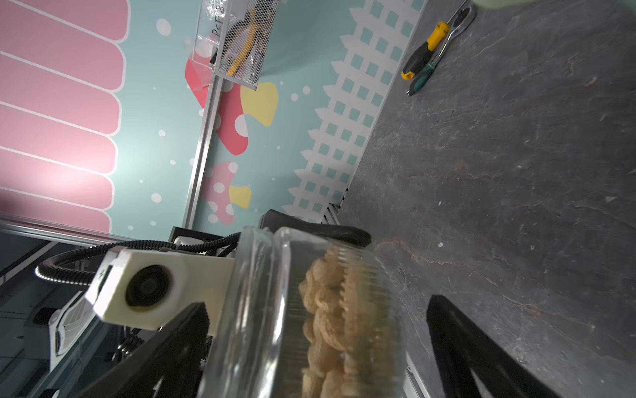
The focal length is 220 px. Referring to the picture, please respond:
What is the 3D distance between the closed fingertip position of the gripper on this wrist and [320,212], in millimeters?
669

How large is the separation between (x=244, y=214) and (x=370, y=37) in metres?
0.597

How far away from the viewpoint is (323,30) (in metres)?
0.572

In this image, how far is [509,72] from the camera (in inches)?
11.67

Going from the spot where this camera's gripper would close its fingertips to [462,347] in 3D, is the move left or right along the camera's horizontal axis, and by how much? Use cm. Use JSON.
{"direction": "right", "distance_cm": 4.9}

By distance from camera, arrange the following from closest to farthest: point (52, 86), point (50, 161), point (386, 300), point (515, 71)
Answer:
point (386, 300), point (515, 71), point (52, 86), point (50, 161)

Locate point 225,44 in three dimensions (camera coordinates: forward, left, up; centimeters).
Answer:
(41.2, 16.2, 25.6)

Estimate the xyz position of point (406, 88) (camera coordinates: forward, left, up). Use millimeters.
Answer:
(507, -214, 221)

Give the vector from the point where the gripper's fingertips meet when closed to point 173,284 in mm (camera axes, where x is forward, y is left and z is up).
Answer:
(27, 77, 4)

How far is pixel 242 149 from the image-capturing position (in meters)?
0.641

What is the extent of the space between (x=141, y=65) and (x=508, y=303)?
79.1 centimetres

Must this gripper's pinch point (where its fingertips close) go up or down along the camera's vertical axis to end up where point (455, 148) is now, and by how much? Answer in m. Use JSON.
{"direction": "up", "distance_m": 0.114}

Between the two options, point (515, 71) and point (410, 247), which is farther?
point (410, 247)

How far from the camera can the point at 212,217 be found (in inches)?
27.50

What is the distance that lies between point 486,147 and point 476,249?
0.420 ft

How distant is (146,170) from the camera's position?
617mm

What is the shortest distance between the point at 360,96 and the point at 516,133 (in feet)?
1.445

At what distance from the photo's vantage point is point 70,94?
0.527 metres

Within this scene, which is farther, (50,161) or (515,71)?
(50,161)

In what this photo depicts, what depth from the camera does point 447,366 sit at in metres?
0.083

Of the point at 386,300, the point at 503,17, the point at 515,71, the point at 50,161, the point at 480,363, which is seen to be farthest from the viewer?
the point at 50,161

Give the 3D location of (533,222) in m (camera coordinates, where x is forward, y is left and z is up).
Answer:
(0.234, -0.232, -0.029)

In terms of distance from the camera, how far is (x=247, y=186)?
0.683 m

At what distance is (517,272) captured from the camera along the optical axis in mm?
236

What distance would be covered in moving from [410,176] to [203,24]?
0.530 m

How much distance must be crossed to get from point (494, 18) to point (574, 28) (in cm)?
12.6

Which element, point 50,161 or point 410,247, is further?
point 50,161
